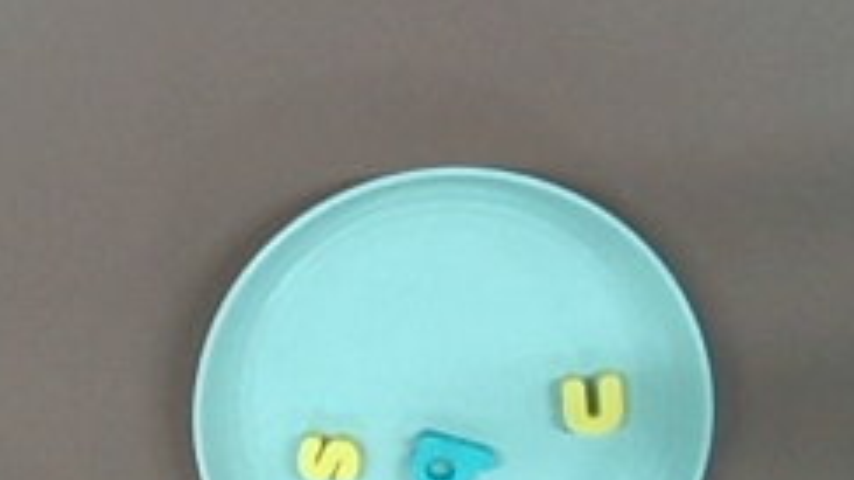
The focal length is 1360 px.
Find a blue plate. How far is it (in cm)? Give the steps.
Position in the image: (397, 348)
Edges: (194, 413), (712, 413)
Size in the image = 712 - 194 = 518 px
True size ≈ 19.7 cm
Distance from the camera = focal length * true size / size in the image = 1360 * 19.7 / 518 = 51.7 cm
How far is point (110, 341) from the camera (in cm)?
54.1
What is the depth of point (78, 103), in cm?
52.0
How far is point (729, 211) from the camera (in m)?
0.520
